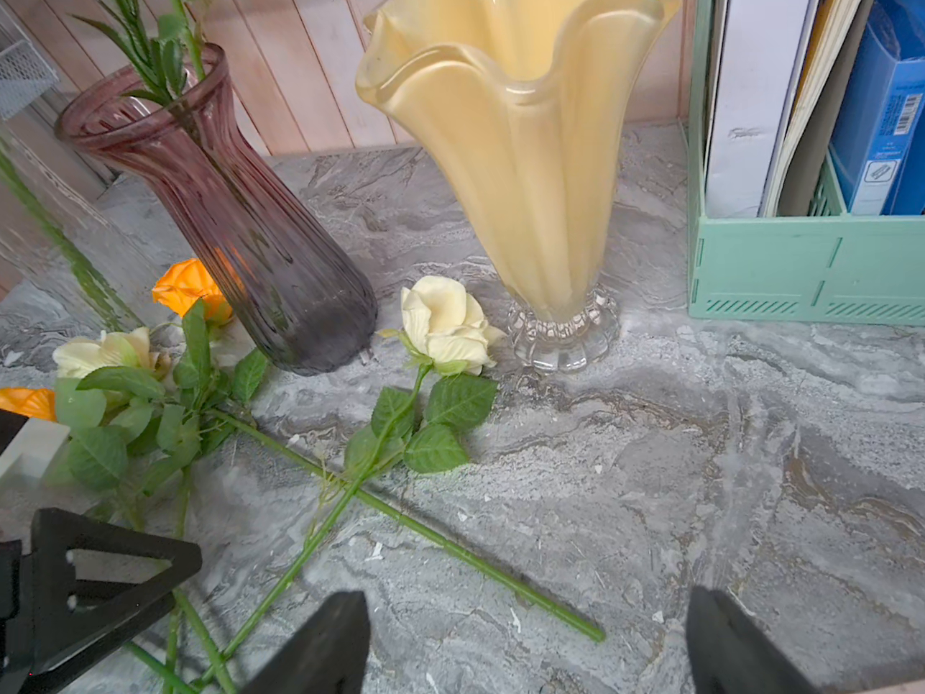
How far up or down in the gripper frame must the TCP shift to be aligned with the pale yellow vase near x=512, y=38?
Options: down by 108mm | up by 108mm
up by 108mm
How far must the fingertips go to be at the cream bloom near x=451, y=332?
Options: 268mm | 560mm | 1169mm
268mm
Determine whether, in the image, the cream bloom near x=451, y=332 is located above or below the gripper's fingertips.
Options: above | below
above
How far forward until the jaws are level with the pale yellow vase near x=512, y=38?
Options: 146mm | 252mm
252mm
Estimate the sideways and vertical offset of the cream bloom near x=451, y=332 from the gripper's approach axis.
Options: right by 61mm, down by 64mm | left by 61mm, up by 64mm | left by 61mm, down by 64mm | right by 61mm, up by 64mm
left by 61mm, down by 64mm
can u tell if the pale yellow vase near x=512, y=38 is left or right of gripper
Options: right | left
left
